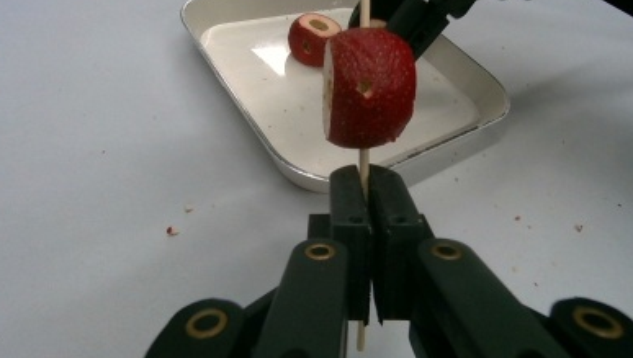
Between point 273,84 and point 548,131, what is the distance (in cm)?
17.4

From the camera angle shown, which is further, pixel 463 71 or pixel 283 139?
pixel 463 71

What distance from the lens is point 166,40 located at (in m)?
0.202

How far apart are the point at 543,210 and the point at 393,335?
4.35 inches

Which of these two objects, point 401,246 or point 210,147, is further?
point 210,147

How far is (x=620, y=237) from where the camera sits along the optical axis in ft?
0.573

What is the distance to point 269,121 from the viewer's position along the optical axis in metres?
0.174

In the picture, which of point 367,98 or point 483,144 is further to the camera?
point 483,144

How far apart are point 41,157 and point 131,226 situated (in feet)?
0.163

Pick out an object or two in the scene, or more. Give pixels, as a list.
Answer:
- thin wooden skewer (363, 156)

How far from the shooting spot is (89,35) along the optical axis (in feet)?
0.630

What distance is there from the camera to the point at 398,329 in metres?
0.124

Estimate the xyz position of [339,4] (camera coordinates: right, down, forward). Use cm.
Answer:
(1.7, -12.7, 25.5)

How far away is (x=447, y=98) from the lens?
0.214 meters

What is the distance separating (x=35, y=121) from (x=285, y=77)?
0.116 m

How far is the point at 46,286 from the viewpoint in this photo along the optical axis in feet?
0.377

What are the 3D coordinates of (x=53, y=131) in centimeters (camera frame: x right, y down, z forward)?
(-11.1, -2.0, 15.1)

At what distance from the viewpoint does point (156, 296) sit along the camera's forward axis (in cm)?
11.9
